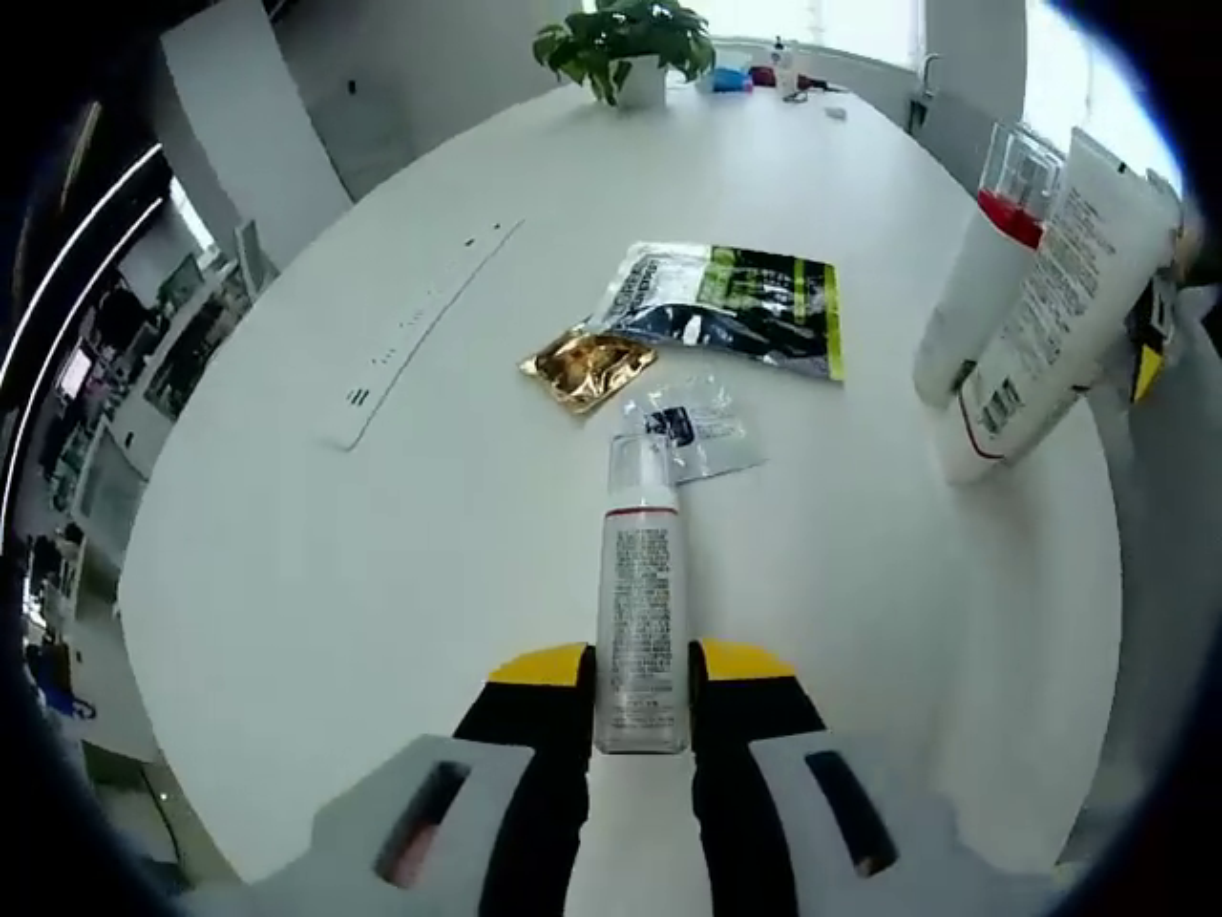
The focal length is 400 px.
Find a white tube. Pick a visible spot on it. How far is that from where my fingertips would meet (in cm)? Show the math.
Where the fingertips would meet: at (610, 613), depth ≈ 12.4 cm
White tube: at (642, 591), depth ≈ 11.5 cm
Forward = object depth - fingertip depth = 11.5 - 12.4 = -0.9 cm
Right of the fingertips ≈ 1.0 cm
Down from the fingertips ≈ -1.1 cm
Total distance = √(forward² + right² + down²) = √((-0.9)² + 1.0² + (-1.1)²) = 1.7 cm
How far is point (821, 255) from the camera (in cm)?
26.6
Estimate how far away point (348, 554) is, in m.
0.199
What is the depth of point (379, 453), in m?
0.233
